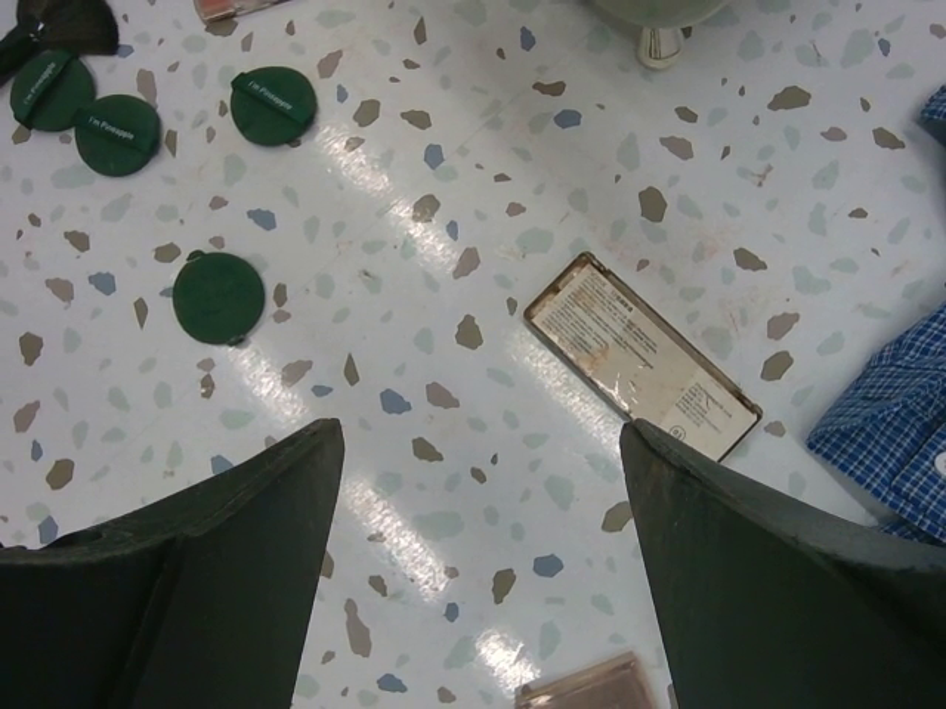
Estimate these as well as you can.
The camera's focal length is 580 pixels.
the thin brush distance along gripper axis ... 30.6 centimeters.
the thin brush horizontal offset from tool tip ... Left by 25.1 centimeters.
